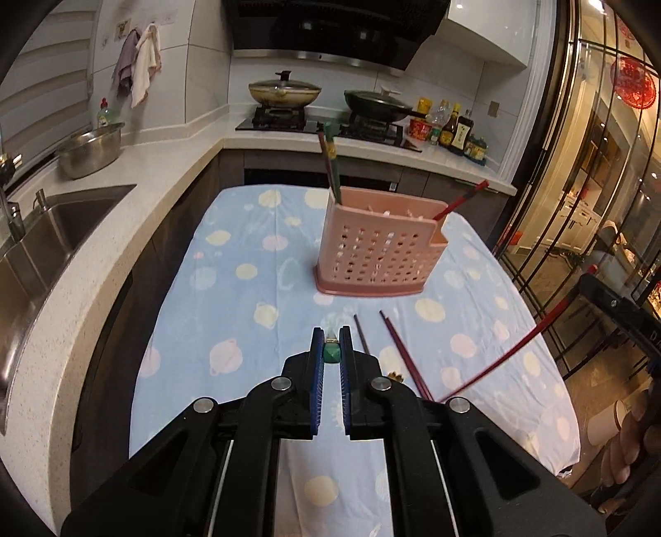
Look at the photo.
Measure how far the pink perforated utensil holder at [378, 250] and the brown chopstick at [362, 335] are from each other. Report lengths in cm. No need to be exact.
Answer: 12 cm.
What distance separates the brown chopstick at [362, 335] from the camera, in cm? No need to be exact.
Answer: 33 cm.
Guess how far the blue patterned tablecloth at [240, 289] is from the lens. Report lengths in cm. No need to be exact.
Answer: 35 cm.
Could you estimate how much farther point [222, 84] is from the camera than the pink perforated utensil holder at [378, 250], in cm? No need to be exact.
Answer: 60 cm.
